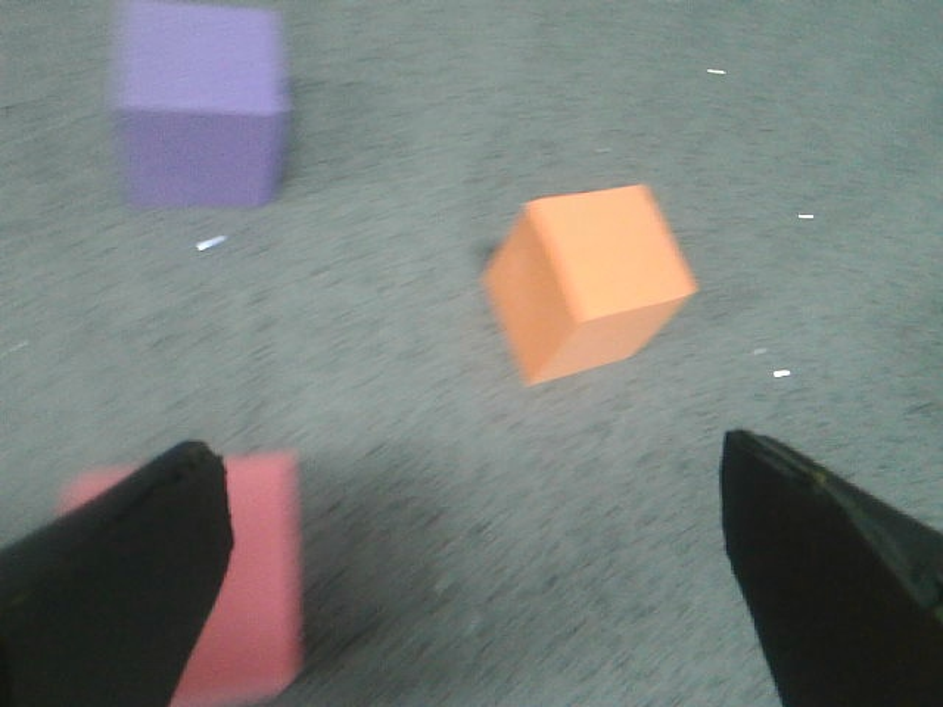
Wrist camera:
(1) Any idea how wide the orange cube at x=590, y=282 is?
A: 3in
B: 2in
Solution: A
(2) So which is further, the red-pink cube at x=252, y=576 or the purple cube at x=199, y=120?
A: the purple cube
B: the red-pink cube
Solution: A
